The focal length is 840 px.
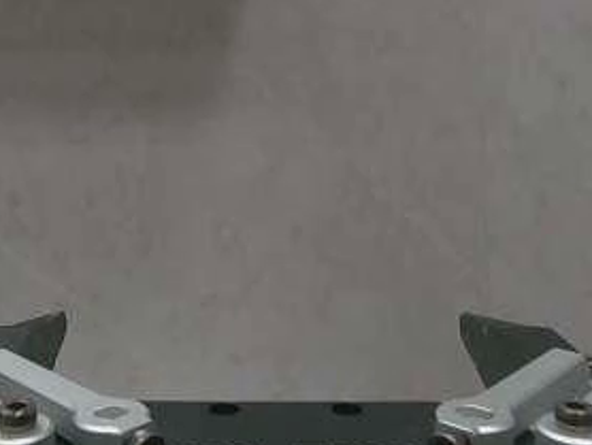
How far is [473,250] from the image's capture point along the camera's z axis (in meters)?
0.62

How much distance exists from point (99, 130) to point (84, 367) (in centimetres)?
16.7

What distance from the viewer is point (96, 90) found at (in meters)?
0.57

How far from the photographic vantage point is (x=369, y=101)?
59.7 centimetres

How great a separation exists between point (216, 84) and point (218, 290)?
14.7 centimetres

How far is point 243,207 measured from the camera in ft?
1.94

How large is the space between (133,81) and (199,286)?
0.15 m

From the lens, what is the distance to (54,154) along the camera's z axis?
568mm

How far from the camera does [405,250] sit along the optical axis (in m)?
0.61

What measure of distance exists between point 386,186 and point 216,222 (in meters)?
0.12

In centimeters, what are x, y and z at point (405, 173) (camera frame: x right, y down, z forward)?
(7.8, -3.6, 60.6)

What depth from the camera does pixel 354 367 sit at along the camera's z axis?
0.61m

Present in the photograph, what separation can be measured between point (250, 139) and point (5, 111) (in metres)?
0.17

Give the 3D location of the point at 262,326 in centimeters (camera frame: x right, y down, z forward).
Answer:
(-2.5, 7.3, 60.2)

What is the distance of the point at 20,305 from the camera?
576mm

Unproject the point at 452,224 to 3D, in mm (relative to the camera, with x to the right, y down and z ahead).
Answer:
(112, 0, 615)

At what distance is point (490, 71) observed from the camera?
0.61 metres

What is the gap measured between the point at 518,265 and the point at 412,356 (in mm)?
102
